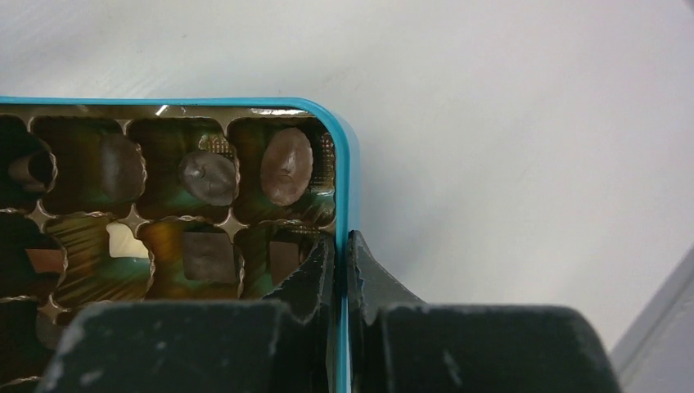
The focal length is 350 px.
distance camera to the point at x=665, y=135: 12.5in
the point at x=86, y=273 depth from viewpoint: 7.1in
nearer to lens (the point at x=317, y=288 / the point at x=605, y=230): The point at x=317, y=288
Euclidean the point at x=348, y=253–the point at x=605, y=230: 11.5in
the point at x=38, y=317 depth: 6.9in
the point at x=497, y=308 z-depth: 1.3in
